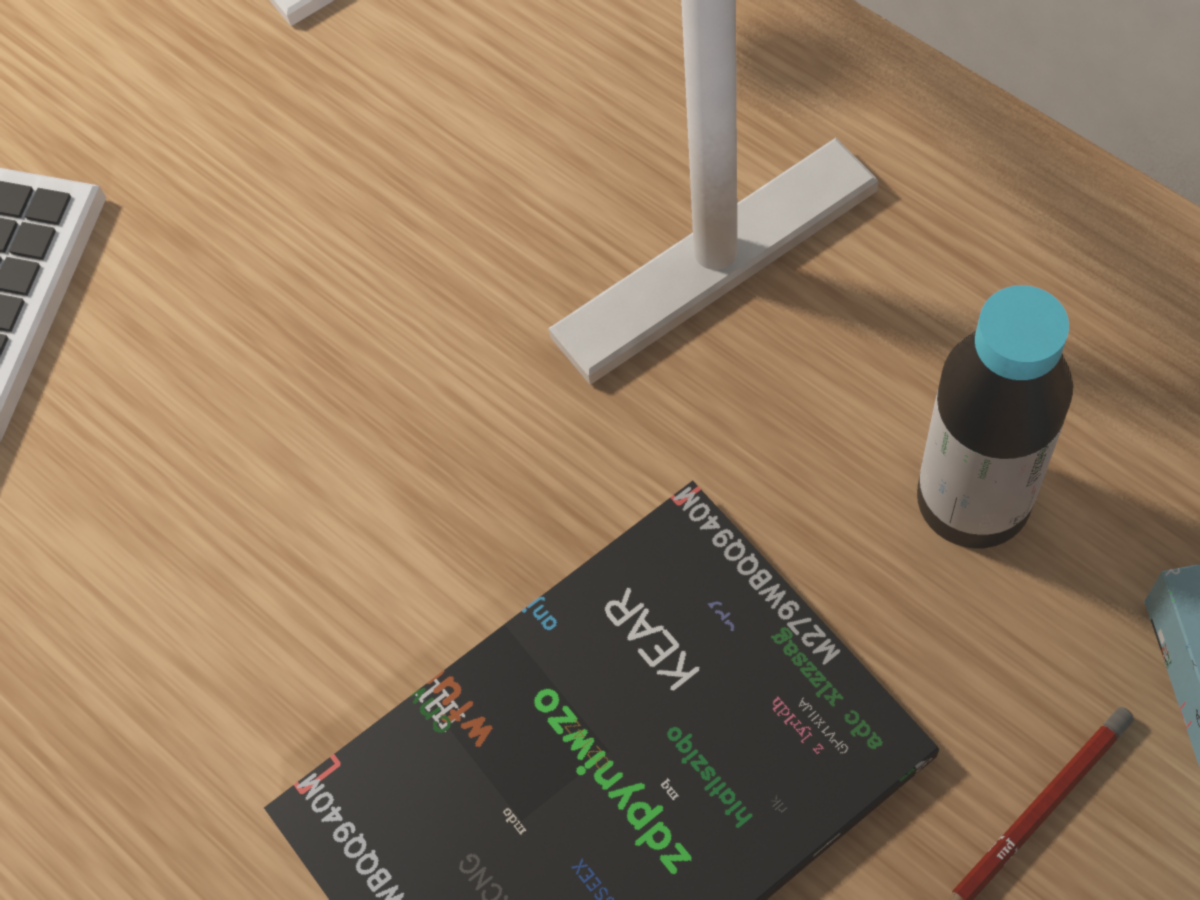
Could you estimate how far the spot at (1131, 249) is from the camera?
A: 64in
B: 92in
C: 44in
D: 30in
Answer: D
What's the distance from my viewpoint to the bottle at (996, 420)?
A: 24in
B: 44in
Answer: A
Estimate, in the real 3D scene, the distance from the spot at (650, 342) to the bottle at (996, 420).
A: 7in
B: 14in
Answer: A
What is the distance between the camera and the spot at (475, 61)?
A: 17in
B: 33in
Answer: B
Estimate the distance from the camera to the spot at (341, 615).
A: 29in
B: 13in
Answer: A
